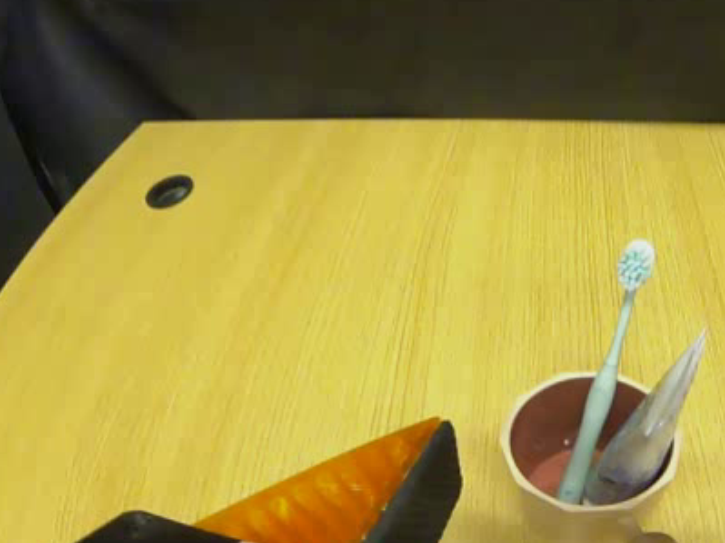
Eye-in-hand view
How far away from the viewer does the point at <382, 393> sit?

34.4 cm

